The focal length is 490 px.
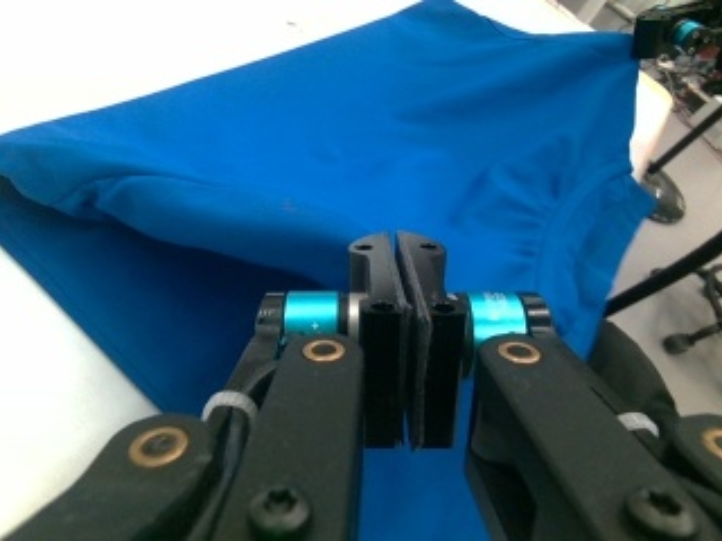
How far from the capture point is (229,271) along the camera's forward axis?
19.0 cm

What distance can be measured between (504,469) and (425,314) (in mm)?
27

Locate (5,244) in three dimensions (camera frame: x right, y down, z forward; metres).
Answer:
(-0.122, -0.009, 0.165)

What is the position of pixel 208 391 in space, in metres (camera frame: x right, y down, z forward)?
(-0.051, 0.041, 0.164)

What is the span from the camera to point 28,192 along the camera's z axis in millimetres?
164

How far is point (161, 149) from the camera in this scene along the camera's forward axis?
0.686 ft

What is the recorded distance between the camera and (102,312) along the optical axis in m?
0.165

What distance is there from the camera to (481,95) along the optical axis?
1.016 ft

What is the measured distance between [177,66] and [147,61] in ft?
0.046

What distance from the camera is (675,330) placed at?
4.449 feet

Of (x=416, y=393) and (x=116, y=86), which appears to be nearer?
(x=416, y=393)

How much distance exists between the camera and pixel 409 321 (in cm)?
8.9

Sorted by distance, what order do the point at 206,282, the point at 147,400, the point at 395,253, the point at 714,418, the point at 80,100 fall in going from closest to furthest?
the point at 714,418, the point at 395,253, the point at 147,400, the point at 206,282, the point at 80,100

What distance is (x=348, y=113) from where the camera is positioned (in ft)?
0.895

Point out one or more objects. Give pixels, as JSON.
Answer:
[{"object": "collar", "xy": [594, 213]}]

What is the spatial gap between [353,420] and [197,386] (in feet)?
0.387

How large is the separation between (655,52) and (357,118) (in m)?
0.185

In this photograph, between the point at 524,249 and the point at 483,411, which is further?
the point at 524,249
